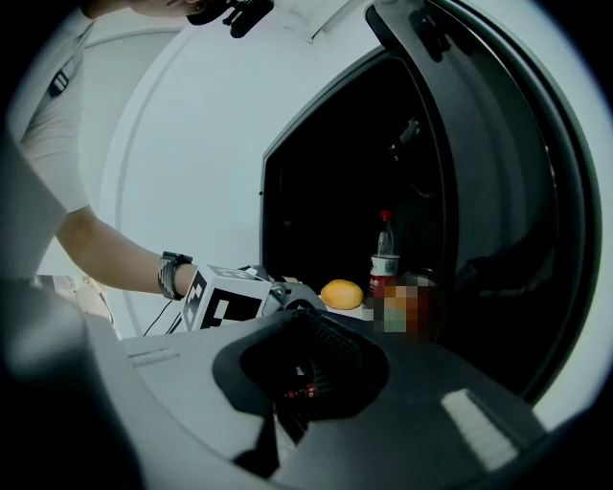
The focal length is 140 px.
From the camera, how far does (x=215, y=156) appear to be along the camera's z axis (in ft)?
1.57

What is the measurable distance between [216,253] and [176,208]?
0.23 m

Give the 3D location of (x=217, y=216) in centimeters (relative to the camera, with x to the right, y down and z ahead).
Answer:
(-34.8, -9.7, 50.7)

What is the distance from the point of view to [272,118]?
580 millimetres

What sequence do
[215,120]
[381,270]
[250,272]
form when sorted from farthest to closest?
[215,120], [381,270], [250,272]

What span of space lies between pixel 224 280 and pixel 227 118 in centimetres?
74.7

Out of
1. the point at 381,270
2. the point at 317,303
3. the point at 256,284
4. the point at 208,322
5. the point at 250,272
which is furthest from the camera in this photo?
the point at 381,270

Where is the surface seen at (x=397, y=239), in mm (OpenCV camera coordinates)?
(222, -5, 320)

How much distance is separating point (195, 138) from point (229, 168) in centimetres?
20.3

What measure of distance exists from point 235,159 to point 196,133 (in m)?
0.21

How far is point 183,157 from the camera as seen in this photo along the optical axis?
412 millimetres

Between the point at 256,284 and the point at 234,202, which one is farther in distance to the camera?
the point at 234,202

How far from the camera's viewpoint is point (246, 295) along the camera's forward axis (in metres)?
0.12

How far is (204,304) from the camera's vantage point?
0.306ft

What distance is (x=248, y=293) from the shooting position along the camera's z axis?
0.407 feet

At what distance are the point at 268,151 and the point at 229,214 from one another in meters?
0.33

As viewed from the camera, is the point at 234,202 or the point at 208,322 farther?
the point at 234,202

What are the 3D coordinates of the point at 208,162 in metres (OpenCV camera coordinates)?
(-0.393, -0.317, 0.466)

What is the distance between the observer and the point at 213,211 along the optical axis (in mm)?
496

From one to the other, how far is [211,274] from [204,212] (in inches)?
19.89

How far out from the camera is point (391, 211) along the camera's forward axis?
0.28 metres

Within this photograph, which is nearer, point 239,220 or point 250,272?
point 250,272

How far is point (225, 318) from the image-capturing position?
0.350 feet
